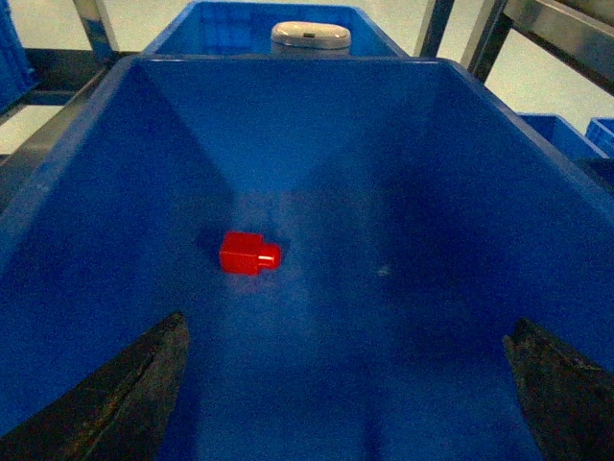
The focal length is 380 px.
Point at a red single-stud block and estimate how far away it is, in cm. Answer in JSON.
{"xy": [246, 254], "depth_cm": 38.4}
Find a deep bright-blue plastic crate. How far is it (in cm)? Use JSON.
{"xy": [209, 28], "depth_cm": 76.1}
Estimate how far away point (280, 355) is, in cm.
33.9
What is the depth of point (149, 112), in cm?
38.4
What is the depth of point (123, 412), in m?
0.07
